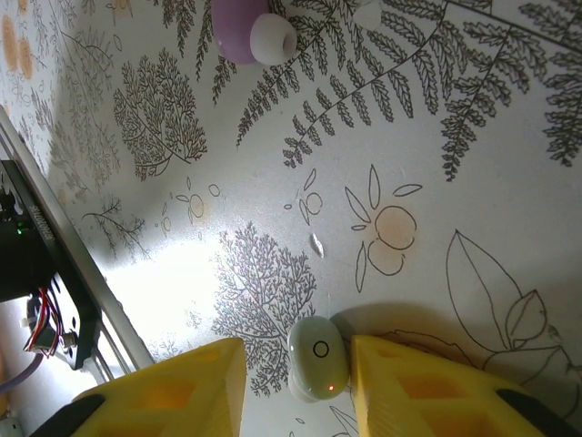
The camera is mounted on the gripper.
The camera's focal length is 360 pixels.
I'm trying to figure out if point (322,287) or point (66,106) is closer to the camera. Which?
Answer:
Point (322,287)
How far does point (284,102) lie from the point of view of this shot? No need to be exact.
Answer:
Approx. 10 cm
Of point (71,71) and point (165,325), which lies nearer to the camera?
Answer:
Point (165,325)
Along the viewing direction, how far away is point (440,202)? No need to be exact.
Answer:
Approx. 8 cm
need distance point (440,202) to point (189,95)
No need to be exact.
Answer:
Approx. 10 cm
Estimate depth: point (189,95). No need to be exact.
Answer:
Approx. 13 cm
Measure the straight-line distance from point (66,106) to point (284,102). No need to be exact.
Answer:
Approx. 18 cm
